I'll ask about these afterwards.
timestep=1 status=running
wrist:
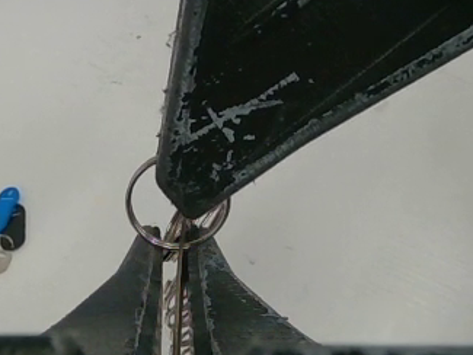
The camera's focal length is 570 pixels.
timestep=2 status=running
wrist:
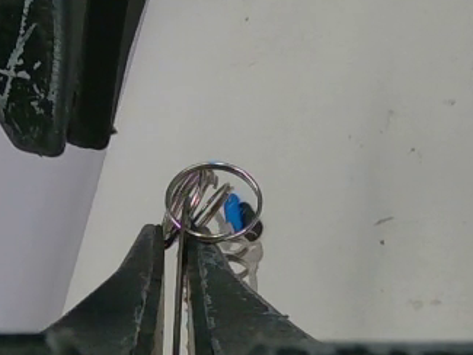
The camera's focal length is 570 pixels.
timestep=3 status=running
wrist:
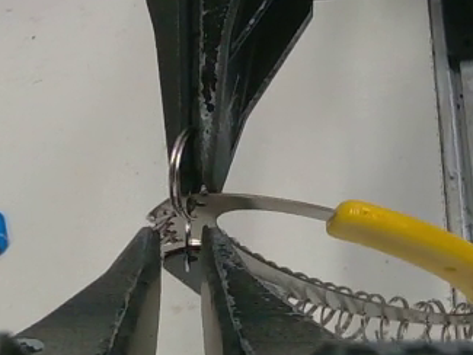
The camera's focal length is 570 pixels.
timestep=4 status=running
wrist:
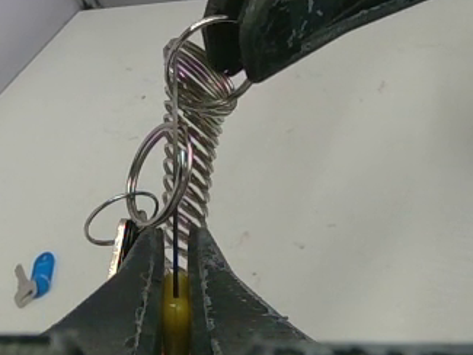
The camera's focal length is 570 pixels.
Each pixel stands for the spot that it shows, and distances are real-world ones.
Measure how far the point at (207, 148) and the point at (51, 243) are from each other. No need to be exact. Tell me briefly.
Straight line: 44 cm.

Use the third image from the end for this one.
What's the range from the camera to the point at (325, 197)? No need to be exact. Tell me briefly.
48 cm or so.

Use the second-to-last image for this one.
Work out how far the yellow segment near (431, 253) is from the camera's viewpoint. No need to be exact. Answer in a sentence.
It's roughly 15 cm from the lens.

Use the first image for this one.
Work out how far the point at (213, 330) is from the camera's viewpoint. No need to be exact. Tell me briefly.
8 cm, roughly.

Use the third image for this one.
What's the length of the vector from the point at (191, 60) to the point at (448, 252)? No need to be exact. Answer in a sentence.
I get 8 cm.

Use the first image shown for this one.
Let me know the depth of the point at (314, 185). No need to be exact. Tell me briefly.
Maybe 48 cm.

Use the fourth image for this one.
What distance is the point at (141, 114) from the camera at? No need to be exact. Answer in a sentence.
It's roughly 65 cm from the lens.

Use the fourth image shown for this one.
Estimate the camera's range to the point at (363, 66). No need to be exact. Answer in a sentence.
That's 59 cm.

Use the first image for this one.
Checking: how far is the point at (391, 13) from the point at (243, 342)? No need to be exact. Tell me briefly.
Just about 7 cm.

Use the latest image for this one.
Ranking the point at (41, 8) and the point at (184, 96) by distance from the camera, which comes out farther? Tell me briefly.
The point at (41, 8), by depth.

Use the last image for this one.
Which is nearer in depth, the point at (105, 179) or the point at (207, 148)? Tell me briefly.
The point at (207, 148), I think.

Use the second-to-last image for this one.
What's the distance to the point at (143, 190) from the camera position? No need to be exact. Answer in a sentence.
The depth is 52 cm.

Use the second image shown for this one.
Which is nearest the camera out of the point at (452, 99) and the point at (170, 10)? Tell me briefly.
Looks like the point at (452, 99).

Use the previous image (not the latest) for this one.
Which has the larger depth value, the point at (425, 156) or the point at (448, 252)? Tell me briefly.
the point at (425, 156)

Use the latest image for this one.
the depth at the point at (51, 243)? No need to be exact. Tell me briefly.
About 54 cm.

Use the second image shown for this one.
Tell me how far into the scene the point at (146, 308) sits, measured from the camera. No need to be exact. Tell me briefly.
Depth: 9 cm.

